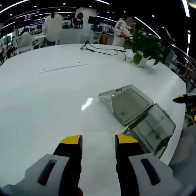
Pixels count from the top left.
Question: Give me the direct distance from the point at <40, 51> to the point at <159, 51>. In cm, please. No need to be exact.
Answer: ~98 centimetres

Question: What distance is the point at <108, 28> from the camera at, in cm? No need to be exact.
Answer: ~363 centimetres

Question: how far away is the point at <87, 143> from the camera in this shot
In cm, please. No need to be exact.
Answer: ~17 centimetres

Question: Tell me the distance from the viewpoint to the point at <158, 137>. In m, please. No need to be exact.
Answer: ~0.20 metres

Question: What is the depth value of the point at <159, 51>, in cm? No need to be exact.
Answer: ~45 centimetres

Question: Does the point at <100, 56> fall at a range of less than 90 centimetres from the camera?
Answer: yes

